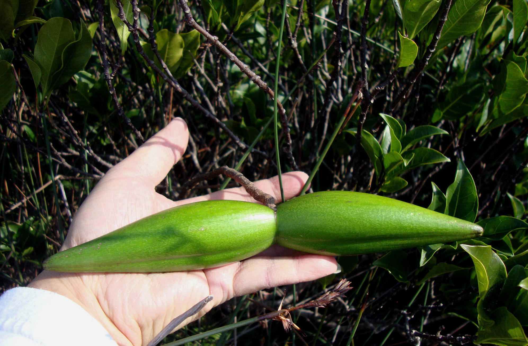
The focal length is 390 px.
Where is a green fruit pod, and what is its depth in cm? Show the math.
Location: (175, 240)
Endpoints: (44, 265), (275, 222)
Size in the image = √((275 - 44)² + (265 - 222)²) = 235 px
Real size ≈ 13.0 cm
Distance from the camera = focal length · real size / size in the image = 390 · 13.0 / 235 = 21.6 cm
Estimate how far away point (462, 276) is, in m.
0.23
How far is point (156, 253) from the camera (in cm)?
21.1
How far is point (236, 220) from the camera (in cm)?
21.5
